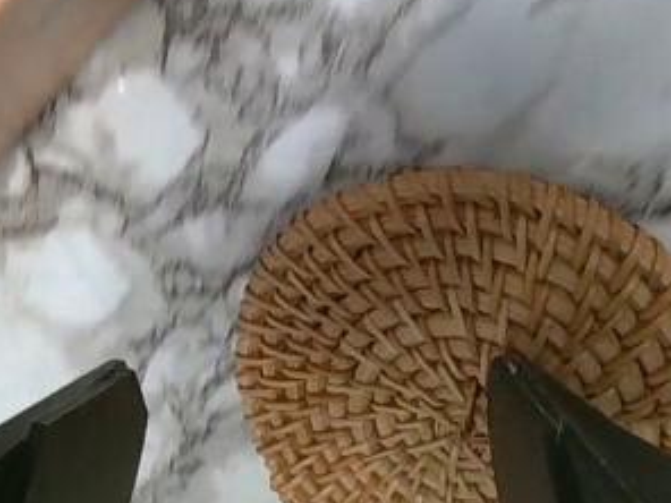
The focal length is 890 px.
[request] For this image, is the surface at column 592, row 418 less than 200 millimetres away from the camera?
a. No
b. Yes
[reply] b. Yes
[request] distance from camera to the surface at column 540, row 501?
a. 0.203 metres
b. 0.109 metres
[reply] b. 0.109 metres
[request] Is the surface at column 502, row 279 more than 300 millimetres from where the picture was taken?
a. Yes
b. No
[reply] b. No
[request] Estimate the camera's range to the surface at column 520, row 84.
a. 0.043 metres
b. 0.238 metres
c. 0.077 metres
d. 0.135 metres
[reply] d. 0.135 metres
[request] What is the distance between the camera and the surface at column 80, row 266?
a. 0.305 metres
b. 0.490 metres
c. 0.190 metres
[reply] c. 0.190 metres
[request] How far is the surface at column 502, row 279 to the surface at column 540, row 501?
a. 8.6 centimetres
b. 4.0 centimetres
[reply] b. 4.0 centimetres
